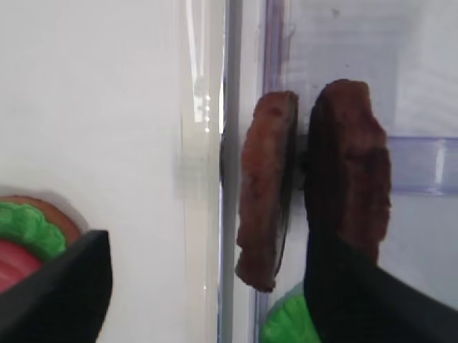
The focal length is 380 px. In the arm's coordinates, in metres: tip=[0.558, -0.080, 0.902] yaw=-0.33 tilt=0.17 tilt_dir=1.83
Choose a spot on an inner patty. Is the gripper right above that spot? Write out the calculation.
Inner patty: at (267, 189)
Where the gripper would land: (225, 174)
Gap right in the image ≈ 0.020 m
Gap up in the image ≈ 0.014 m (as if seen from straight overhead; perspective puts the point's pixel below the landing spot)
Image right, in the arm's axes = (cos(yaw), sin(yaw)) = (cos(-0.33), sin(-0.33)) = (0.946, -0.324)
Image up, in the arm's axes = (-sin(yaw), cos(yaw)) = (0.324, 0.946)
Move = gap right × image right + gap up × image up = 0.020 × (0.946, -0.324) + 0.014 × (0.324, 0.946) = (0.023, 0.007) m
Target = tip + move = (0.558, -0.080) + (0.023, 0.007) = (0.581, -0.073) m
Distance to move = √(0.023² + 0.007²) = 0.024 m
Lined up (within 0.02 m)? 0.024 ≥ 0.02, so no
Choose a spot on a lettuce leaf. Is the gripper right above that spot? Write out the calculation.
Lettuce leaf: at (292, 337)
Where the gripper would land: (225, 174)
Gap right in the image ≈ 0.044 m
Gap up in the image ≈ -0.097 m
Image right, in the arm's axes = (cos(yaw), sin(yaw)) = (cos(-0.33), sin(-0.33)) = (0.946, -0.324)
Image up, in the arm's axes = (-sin(yaw), cos(yaw)) = (0.324, 0.946)
Move = gap right × image right + gap up × image up = 0.044 × (0.946, -0.324) + (-0.097) × (0.324, 0.946) = (0.010, -0.106) m
Target = tip + move = (0.558, -0.080) + (0.010, -0.106) = (0.568, -0.186) m
Distance to move = √(0.010² + (-0.106)²) = 0.106 m
Lined up (within 0.02 m)? 0.106 ≥ 0.02, so no
